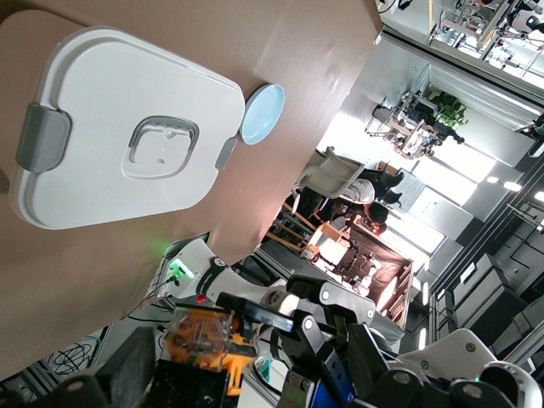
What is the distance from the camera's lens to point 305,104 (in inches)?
45.76

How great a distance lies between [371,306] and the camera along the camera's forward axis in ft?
0.809

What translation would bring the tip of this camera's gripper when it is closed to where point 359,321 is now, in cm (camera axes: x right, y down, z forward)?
(7.0, 1.8, 6.7)

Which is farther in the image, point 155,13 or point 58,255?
point 58,255

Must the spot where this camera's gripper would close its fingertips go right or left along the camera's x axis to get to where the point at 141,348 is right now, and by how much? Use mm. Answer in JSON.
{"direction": "left", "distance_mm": 45}

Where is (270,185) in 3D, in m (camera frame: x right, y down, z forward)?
(-0.016, -0.089, 1.349)

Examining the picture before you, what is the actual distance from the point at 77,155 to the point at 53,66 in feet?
0.301

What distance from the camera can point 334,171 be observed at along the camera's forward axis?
2.278 m

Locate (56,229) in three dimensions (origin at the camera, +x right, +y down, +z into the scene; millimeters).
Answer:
(-255, 25, 381)

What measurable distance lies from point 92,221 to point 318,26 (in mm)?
805

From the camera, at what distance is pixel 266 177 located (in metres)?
1.262

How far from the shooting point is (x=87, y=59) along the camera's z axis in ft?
0.988

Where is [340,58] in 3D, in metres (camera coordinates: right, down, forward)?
(0.234, -0.532, 1.166)

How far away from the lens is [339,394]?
0.195 m

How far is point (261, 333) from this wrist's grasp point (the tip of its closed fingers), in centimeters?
6.2

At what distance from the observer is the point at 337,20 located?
0.986 m

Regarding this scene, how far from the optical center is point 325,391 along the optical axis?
19.5cm

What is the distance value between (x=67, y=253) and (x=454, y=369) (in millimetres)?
674

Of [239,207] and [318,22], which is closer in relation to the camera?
[318,22]

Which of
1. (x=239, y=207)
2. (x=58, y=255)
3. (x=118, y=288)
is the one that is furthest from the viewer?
(x=239, y=207)

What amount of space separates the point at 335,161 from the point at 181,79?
1.990 metres

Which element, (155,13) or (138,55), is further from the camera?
(155,13)

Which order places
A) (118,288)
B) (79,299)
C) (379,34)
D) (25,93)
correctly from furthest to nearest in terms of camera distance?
(379,34)
(118,288)
(79,299)
(25,93)

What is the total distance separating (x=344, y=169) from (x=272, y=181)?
3.489 feet

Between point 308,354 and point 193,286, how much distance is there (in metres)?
0.847

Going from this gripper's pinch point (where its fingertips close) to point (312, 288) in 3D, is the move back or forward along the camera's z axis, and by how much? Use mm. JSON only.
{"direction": "forward", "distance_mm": 51}

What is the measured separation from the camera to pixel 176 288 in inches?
39.86
